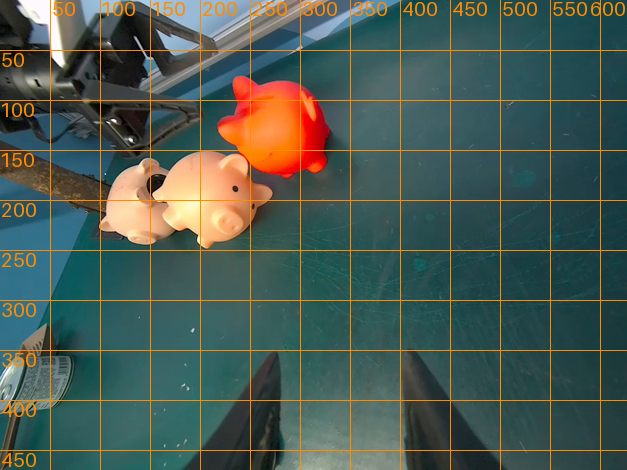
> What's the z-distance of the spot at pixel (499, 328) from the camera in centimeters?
20.2
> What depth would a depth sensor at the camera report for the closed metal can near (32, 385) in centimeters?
45.9
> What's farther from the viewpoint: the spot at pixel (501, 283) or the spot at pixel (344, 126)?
spot at pixel (344, 126)
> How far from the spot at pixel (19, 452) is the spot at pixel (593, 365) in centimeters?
78.5
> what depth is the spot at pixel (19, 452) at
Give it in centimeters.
49.6
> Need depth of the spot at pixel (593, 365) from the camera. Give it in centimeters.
16.9
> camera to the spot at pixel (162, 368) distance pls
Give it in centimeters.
38.6
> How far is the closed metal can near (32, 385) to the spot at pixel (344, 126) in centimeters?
60.4
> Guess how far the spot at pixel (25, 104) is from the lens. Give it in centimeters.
27.7
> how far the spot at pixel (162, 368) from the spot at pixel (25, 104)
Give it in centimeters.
31.7
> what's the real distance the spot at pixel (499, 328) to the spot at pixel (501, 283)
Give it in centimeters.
3.4
